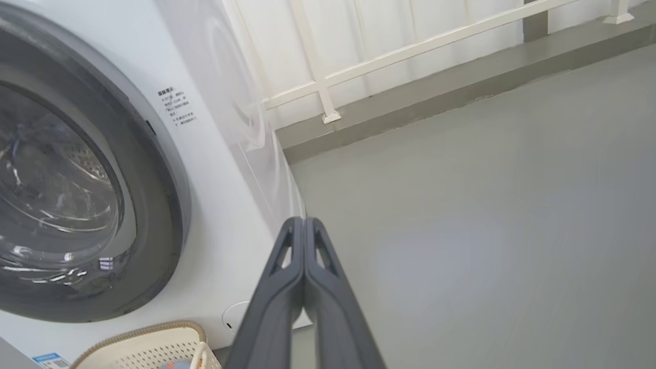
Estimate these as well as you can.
Q1. Give the depth of the point at column 198, row 311 relative to the camera. No need to be exact.
A1. 530 mm

Q2. Is the point at column 515, row 235 nearer to the point the photo was taken from than the point at column 621, row 278? (yes/no)
A2. no

Q3. Give the 3D distance separating the point at column 515, row 235 and the point at column 453, row 149. No need to be exact.
A3. 376 mm

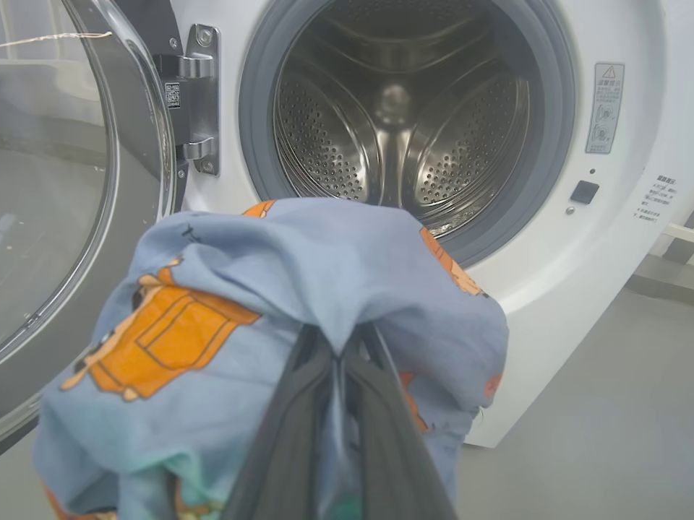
Q4. Give the depth of the point at column 160, row 52 relative to the camera. No need to be exact.
A4. 279 mm

Q5. Is the point at column 177, row 118 nearer to the point the photo was taken from than the point at column 590, row 215? (yes/no)
A5. yes

Q6. Give the 3D distance separating the point at column 160, row 52 and the point at column 590, row 215. No need to be exact.
A6. 428 mm

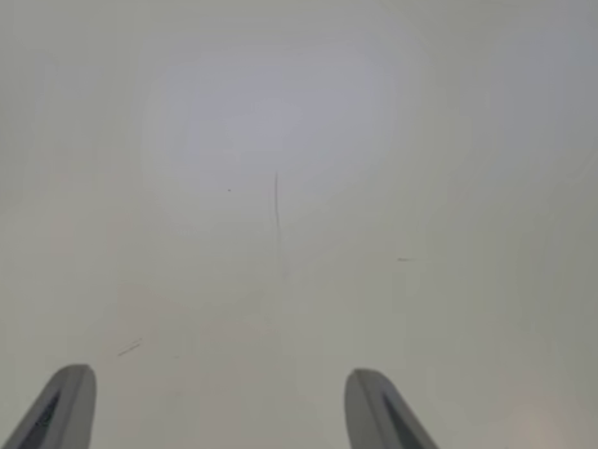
Q7. Give the depth of the point at column 367, row 168 relative to the camera. No need to be exact.
A7. 429 mm

Q8. Is the point at column 520, row 289 nearer to the point the photo was taken from than the point at column 188, row 34? (yes/no)
A8. yes

Q9. Give the 3D distance separating the point at column 257, row 330 and the point at column 291, row 137. No need to be exact.
A9. 145 mm

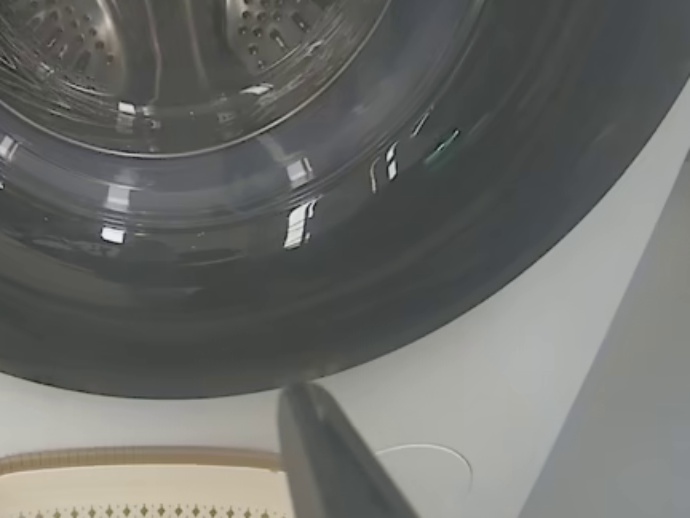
Q10. Give the depth of the point at column 604, row 461 relative to the camera. No need to be exact.
A10. 782 mm

Q11. Is the point at column 527, row 147 nearer to the point the photo was taken from than the basket seen at column 112, row 510? (yes/no)
A11. yes

Q12. Give the 3D distance separating the basket seen at column 112, row 510 and the point at column 604, row 461. No need to be exact.
A12. 462 mm

